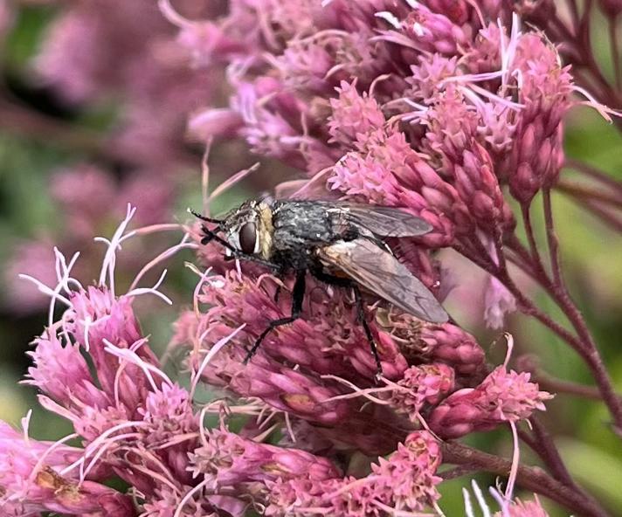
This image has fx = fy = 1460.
How far back from the lens is the fly seen at (328, 253)?
=> 6.1 cm
The fly seen at (328, 253) — how long is it?
=> 1.1 cm
